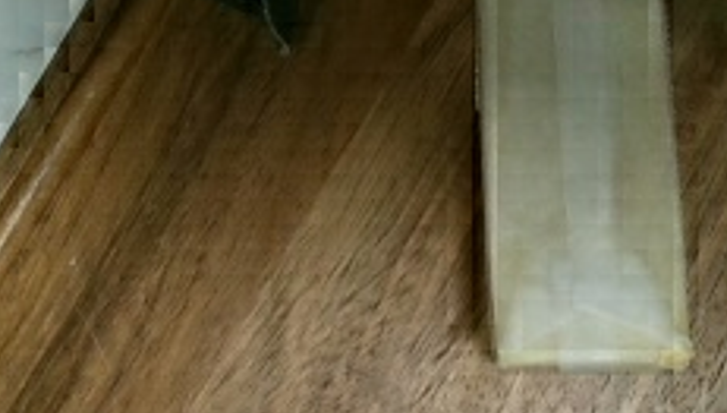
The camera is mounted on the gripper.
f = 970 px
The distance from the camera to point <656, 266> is 162mm.
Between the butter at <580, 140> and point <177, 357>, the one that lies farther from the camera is point <177, 357>.
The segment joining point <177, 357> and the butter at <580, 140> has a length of 94mm.
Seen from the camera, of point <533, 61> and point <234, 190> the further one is point <234, 190>.
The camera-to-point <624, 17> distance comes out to 171mm.
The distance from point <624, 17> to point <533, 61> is 17mm.
